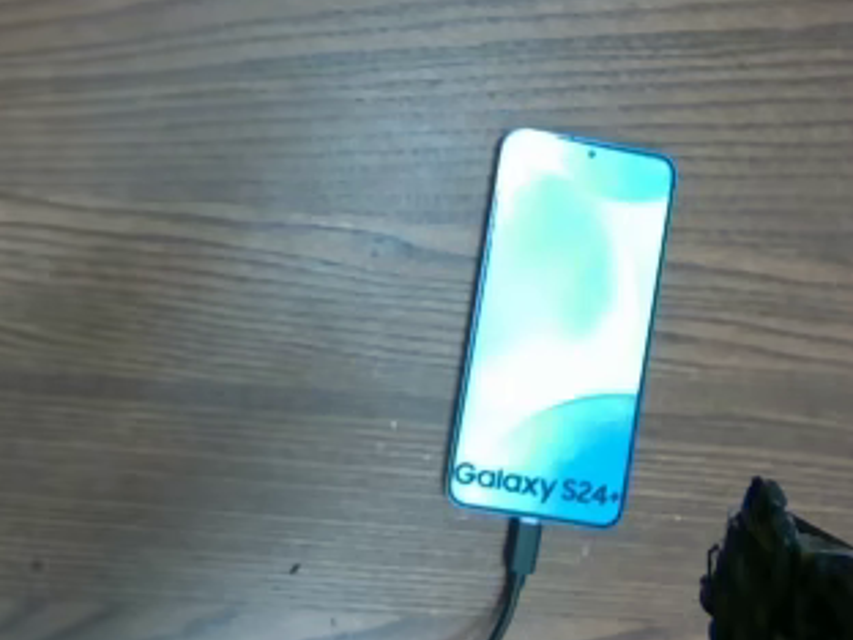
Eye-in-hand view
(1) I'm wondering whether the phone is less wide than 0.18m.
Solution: Yep.
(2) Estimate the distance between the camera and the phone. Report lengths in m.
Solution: 0.368m.
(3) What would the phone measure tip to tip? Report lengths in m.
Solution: 0.157m.
